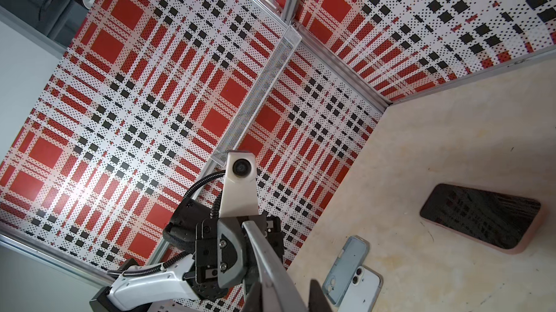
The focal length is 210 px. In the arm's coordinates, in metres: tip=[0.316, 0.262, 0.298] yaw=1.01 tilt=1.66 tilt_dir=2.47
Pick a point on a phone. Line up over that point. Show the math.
Phone: pixel (365, 284)
Where the gripper would land: below the image
Error right in the image ≈ -0.091 m
Error up in the image ≈ 0.251 m
Image right, in the arm's axes = (cos(yaw), sin(yaw)) = (cos(1.01), sin(1.01)) = (0.532, 0.847)
Image up, in the arm's axes = (-sin(yaw), cos(yaw)) = (-0.847, 0.532)
Move = error right × image right + error up × image up = -0.091 × (0.532, 0.847) + 0.251 × (-0.847, 0.532) = (-0.261, 0.056) m
New position = tip + move = (0.316, 0.262) + (-0.261, 0.056) = (0.055, 0.318) m
Length of the move = √((-0.261)² + 0.056²) = 0.267 m
Already lined up (within 0.02 m)? 0.267 ≥ 0.02, so no
